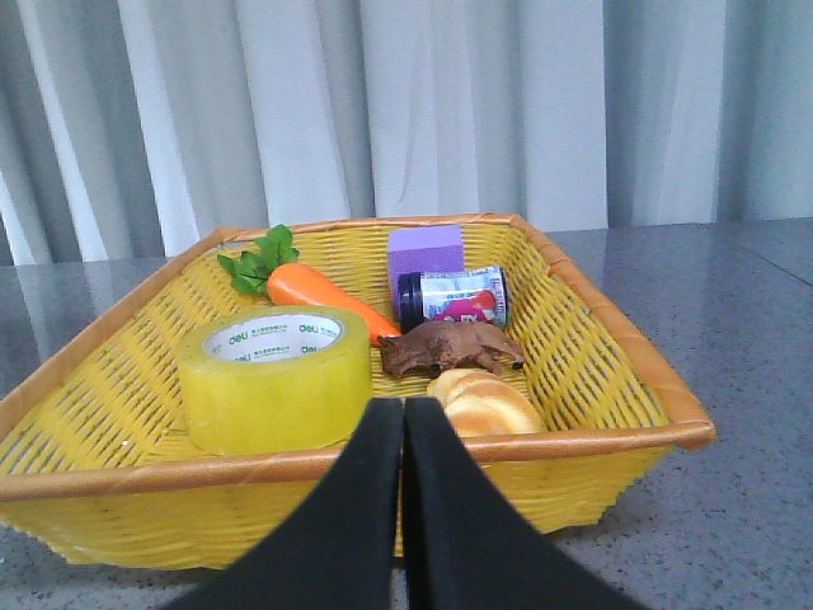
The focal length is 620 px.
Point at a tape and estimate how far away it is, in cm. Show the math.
Position in the image: (273, 376)
Endpoints: (182, 387), (370, 371)
Size in pixels = sqrt((370 - 182)**2 + (387 - 371)**2) = 189 px
True size ~ 10.0 cm
Depth = focal length * true size / size in pixels = 620 * 10.0 / 189 = 32.8 cm
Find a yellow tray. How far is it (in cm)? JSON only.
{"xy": [610, 350], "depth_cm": 30.6}
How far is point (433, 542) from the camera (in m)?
0.069
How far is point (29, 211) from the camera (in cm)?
75.5
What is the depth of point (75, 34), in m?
0.675
